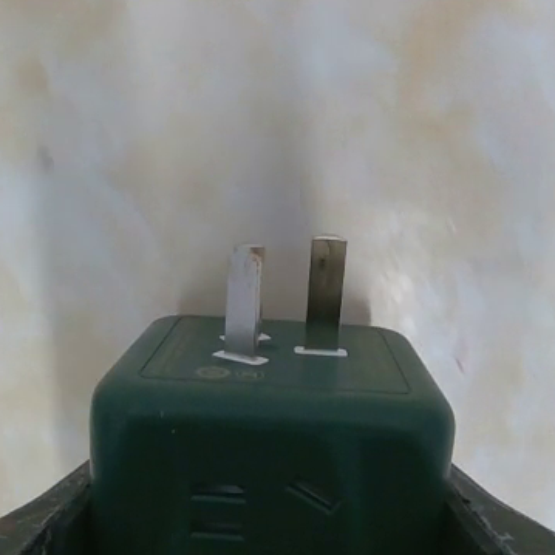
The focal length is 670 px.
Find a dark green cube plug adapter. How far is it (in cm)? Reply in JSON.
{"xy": [271, 429], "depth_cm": 9.6}
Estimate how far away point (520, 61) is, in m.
0.146
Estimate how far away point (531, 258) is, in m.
0.161
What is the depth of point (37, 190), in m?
0.144
